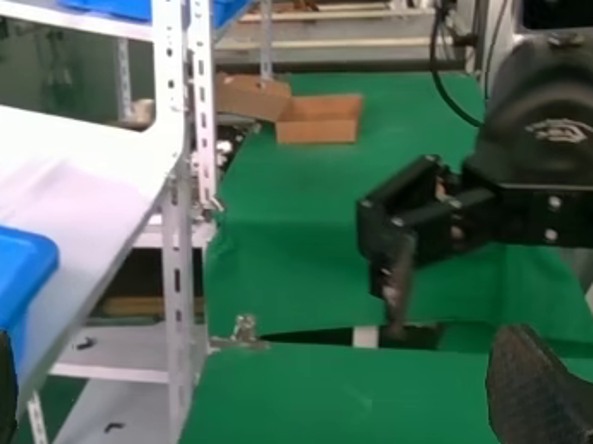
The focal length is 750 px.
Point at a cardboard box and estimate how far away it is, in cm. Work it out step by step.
Location: (321, 119)
Edges: (280, 119), (359, 119)
Apparent span = 359 - 280 = 79 px
Real span ≈ 17.6 cm
Depth = focal length × real span / apparent span = 750 × 17.6 / 79 = 167.1 cm
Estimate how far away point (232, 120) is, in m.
1.820
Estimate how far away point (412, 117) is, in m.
1.783
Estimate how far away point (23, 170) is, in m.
0.652
